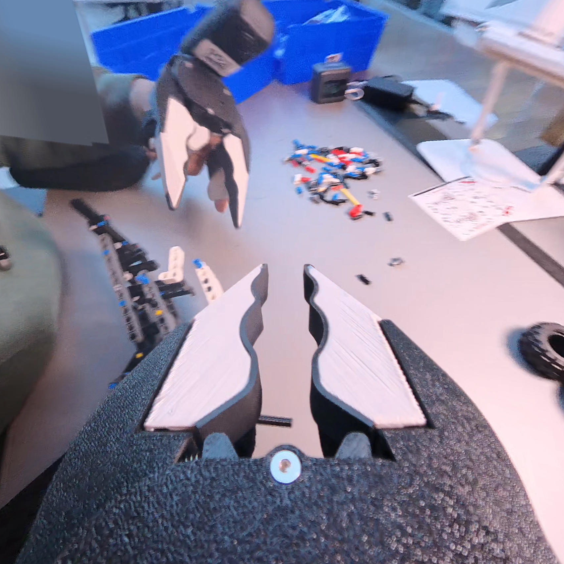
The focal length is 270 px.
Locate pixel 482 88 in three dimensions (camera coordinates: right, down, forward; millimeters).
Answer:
(1900, -1806, 2566)

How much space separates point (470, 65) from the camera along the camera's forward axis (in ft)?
9.667

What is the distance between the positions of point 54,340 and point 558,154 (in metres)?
2.377

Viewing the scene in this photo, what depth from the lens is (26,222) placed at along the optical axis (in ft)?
0.973

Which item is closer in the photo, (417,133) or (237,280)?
(237,280)

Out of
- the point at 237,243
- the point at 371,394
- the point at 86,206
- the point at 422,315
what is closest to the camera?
the point at 371,394

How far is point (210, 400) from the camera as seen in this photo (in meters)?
0.067

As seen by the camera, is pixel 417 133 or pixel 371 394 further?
pixel 417 133

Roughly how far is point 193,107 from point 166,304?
0.632 feet

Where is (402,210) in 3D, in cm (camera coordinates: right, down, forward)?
(17.8, -10.2, 39.4)

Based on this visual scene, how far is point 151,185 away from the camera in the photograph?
409 millimetres

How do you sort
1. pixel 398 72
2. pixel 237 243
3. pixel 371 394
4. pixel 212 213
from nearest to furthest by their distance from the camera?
1. pixel 371 394
2. pixel 237 243
3. pixel 212 213
4. pixel 398 72

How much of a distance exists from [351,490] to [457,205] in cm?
46.1

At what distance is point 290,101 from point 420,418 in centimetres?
68.3

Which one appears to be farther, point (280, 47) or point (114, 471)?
point (280, 47)

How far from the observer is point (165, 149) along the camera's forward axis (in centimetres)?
24.0

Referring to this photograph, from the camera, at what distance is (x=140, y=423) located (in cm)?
6.2

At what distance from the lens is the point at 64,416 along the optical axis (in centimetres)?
21.9

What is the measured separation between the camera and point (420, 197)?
0.411m

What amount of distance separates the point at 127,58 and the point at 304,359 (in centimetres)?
65.2

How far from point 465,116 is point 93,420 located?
155.6 centimetres

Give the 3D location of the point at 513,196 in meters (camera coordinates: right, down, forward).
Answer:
(0.364, -0.132, 0.416)

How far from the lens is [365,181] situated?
0.435 m
